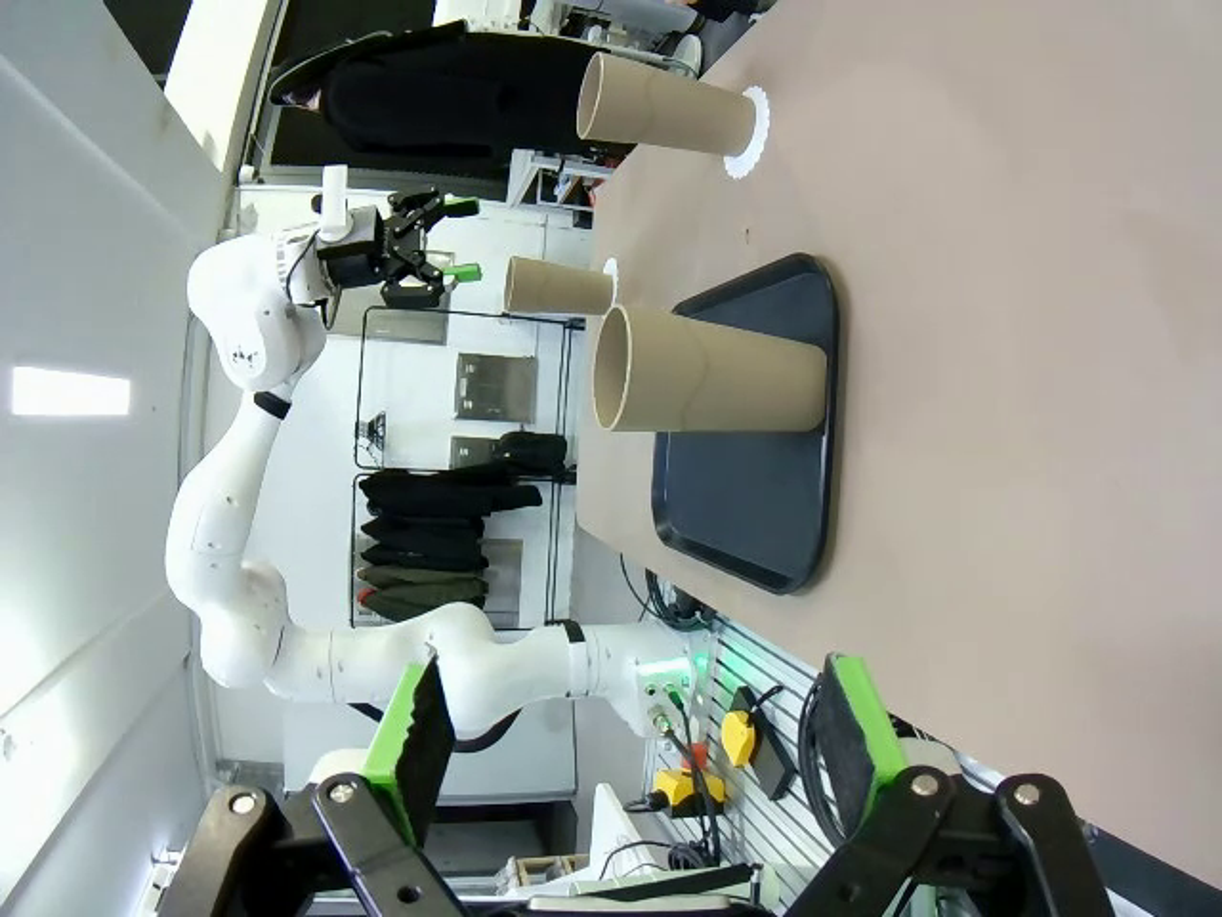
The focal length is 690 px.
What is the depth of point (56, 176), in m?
1.81
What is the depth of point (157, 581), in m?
3.25
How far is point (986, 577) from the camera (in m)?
0.33
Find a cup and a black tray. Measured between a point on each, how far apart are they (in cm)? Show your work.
Cup: pixel (673, 373), depth ≈ 43.2 cm
Black tray: pixel (739, 497), depth ≈ 61.3 cm
Difference in the image plane ≈ 11.2 cm
Depth difference = 61.3 - 43.2 = 18.1 cm
Distance = √(difference in the image plane² + depth difference²) = √(11.2² + 18.1²) = 21.3 cm
